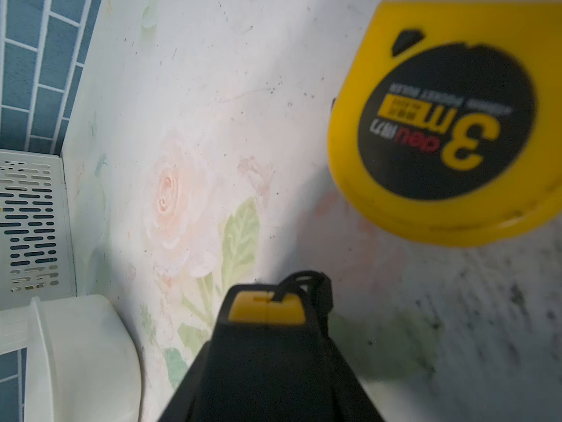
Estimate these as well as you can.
Straight-line range from the fingertips to the black tape measure near (265, 308): 1 inch.
